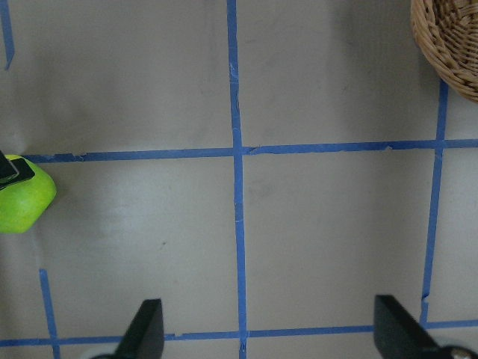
**Question:** Would you say the end effector should go up or down, in its camera view, to point directly at the green apple at <25, 200>?
**Answer:** up

**Question:** In the approach direction, what's the distance between the fingertips and the green apple at <25, 200> (cm)? A rough figure will do. Number only.
**Answer:** 19

**Question:** In the left-right direction, how far is the green apple at <25, 200> from the fingers (cm)? A rough figure will do. Number only. Count right as positive.
**Answer:** -23

